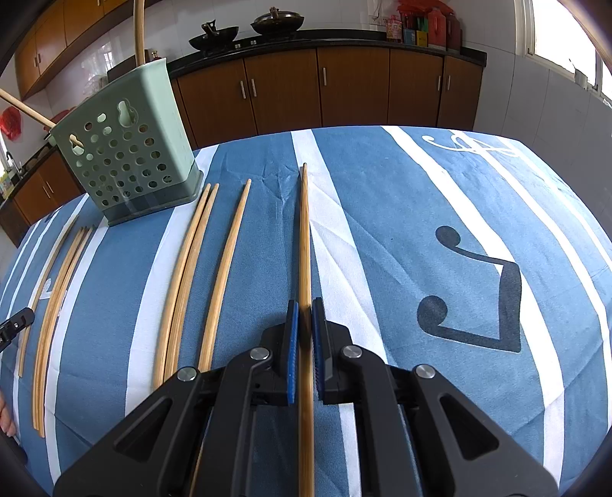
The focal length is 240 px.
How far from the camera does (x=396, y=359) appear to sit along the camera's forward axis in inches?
4.35

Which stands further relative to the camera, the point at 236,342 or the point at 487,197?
the point at 487,197

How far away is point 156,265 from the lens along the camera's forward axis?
0.552 feet

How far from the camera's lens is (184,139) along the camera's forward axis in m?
0.202

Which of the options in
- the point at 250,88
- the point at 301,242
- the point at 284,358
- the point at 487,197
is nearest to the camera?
the point at 284,358

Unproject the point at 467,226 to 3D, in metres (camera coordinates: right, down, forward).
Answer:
(0.140, -0.019, 0.169)

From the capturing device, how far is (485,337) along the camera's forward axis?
0.108 meters

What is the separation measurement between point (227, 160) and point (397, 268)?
23.2cm

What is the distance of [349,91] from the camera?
1.128 m

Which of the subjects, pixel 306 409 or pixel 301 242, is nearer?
pixel 306 409

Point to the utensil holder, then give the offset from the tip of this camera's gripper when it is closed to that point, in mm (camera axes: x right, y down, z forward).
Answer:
(126,161), offset (-172, -120, 37)

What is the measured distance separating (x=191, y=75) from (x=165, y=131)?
4.048 ft

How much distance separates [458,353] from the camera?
10.6cm

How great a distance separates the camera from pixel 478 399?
0.084 meters

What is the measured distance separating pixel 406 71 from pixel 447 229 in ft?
4.688

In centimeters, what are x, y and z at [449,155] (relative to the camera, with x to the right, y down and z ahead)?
(18.9, -12.3, 25.3)

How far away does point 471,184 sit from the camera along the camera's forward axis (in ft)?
0.684

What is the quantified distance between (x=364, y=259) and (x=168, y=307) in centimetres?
13.8
